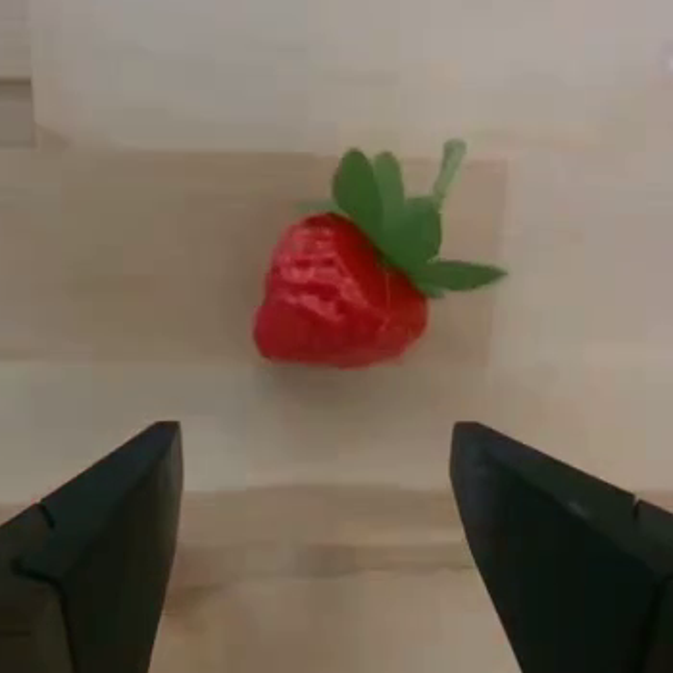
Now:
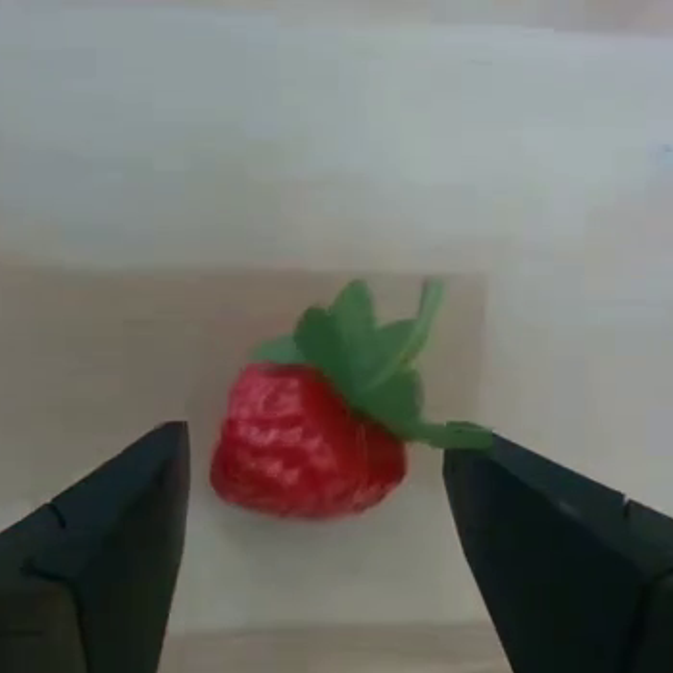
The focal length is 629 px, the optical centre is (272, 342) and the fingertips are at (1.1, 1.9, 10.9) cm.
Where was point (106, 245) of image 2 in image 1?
[168, 129]
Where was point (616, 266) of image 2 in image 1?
[628, 161]
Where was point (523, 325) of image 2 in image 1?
[542, 211]
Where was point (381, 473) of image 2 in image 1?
[405, 317]
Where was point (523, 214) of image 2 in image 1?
[543, 108]
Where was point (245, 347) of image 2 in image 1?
[286, 214]
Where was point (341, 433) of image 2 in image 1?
[370, 273]
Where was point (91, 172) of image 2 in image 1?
[157, 65]
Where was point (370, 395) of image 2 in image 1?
[391, 233]
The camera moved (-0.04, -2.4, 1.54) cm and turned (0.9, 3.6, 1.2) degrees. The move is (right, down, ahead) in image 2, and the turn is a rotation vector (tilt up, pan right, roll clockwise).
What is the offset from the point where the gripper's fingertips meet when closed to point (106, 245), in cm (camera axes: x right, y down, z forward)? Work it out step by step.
Same point in image 1: (168, 129)
Lens distortion: small
With the camera's turn undone = (168, 129) rotated by (-0.9, -3.6, -1.2) degrees = (123, 140)
Shift in y = 140 − 245 = -105 px
Pixels from centre = 140 − 342 = -202 px
Depth = (focal length × move down − pixels from centre × move ahead) / shift = (629 × (-2.4) − (-202) × 1.54) / (-105) = (-1509.6 − (-311.08)) / (-105) = -1198.52 / (-105) = 11.4 cm
Right of the camera = (x − centre x) × depth / focal length = (106 − 272) × 11.4 / 629 = -3.0 cm
Down from the camera = (y − centre y) × depth / focal length = (245 − 342) × 11.4 / 629 = -1.8 cm
From the fingertips = (right, down, depth) − fingertips = (-3.0, -1.8, 11.4) − (1.1, 1.9, 10.9) = (-4.1, -3.7, 0.5) cm
Between the fingers? no
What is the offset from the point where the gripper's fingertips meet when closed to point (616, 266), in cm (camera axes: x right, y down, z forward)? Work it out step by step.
Same point in image 1: (628, 161)
Lens distortion: small
With the camera's turn undone = (628, 161) rotated by (-0.9, -3.6, -1.2) degrees = (573, 171)
Shift in y = 171 − 266 = -95 px
Pixels from centre = 171 − 342 = -171 px
Depth = (focal length × move down − pixels from centre × move ahead) / shift = (629 × (-2.4) − (-171) × 1.54) / (-95) = (-1509.6 − (-263.34)) / (-95) = -1246.26 / (-95) = 13.1 cm
Right of the camera = (x − centre x) × depth / focal length = (616 − 272) × 13.1 / 629 = 7.2 cm
Down from the camera = (y − centre y) × depth / focal length = (266 − 342) × 13.1 / 629 = -1.6 cm
From the fingertips = (right, down, depth) − fingertips = (7.2, -1.6, 13.1) − (1.1, 1.9, 10.9) = (6.1, -3.5, 2.2) cm
Between the fingers? no
